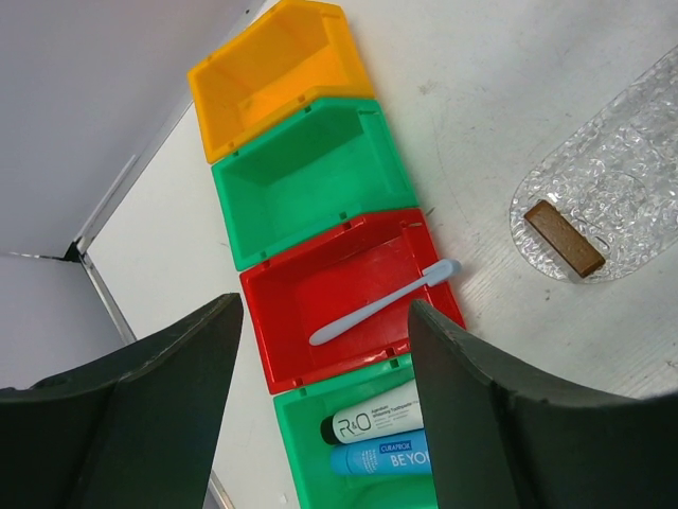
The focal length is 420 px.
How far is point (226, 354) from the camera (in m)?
0.132
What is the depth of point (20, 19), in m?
0.426
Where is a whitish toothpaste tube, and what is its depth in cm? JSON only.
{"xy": [392, 413], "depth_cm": 36.2}
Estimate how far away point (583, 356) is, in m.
0.343
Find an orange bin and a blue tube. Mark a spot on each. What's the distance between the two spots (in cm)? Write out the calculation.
Orange bin: at (298, 57), depth ≈ 48.0 cm
Blue tube: at (396, 455), depth ≈ 36.0 cm
Offset across the image ≈ 41.5 cm
Depth offset = 48.0 − 36.0 = 12.0 cm
Straight-line distance = √(offset across the image² + depth offset²) = √(41.5² + 12.0²) = 43.2 cm
